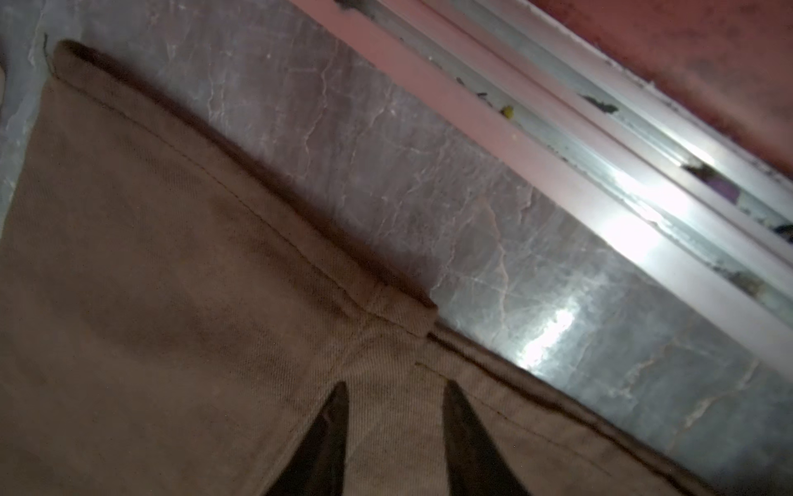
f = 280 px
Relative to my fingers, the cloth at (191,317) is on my left.
